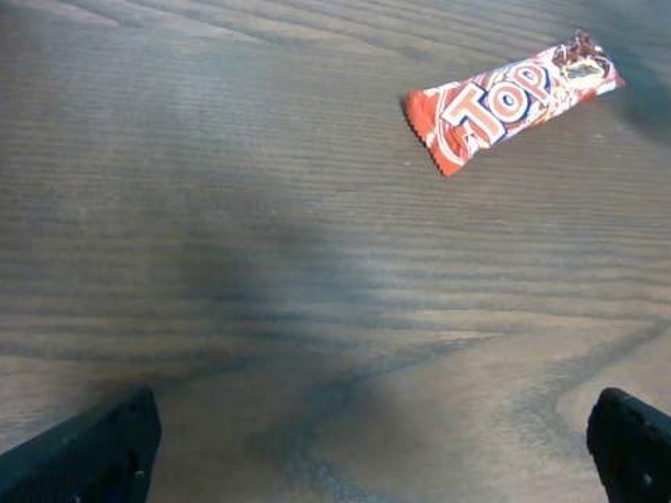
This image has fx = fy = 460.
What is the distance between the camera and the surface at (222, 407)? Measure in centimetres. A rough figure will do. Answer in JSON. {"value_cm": 17}
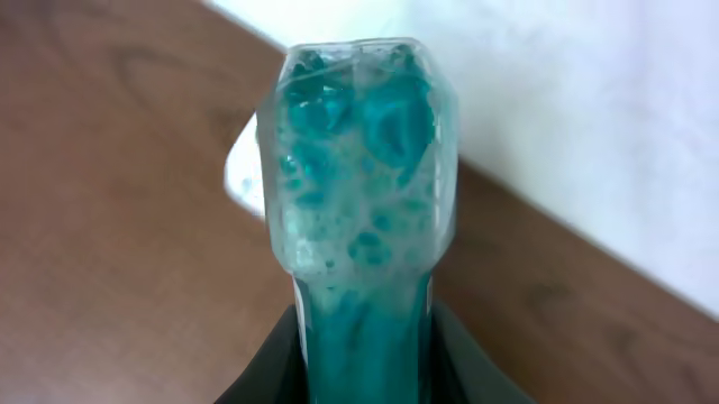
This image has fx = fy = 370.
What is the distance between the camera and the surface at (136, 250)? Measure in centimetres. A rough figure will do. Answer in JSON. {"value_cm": 28}
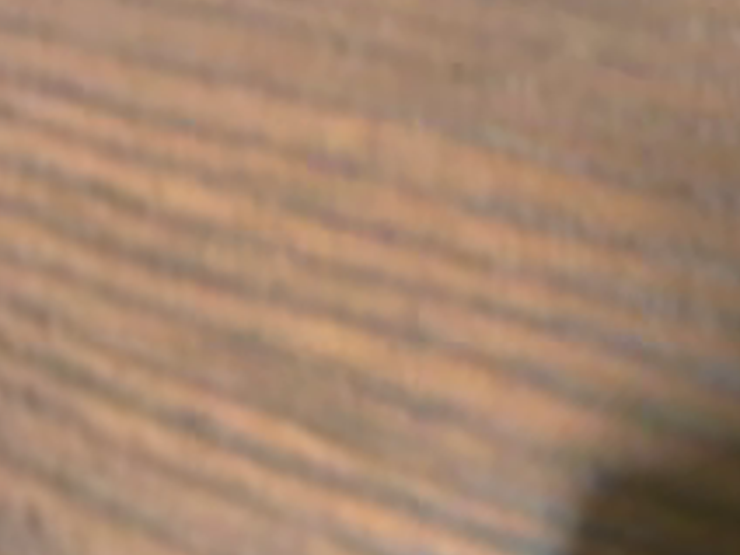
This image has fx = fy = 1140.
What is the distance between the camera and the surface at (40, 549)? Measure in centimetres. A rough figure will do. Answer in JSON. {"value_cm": 14}
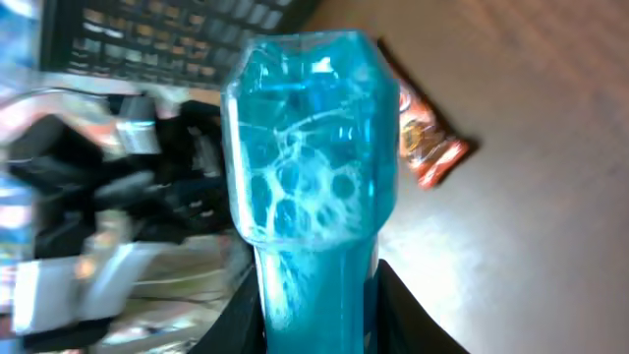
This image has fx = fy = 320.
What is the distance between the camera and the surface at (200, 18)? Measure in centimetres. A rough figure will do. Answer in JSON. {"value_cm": 36}
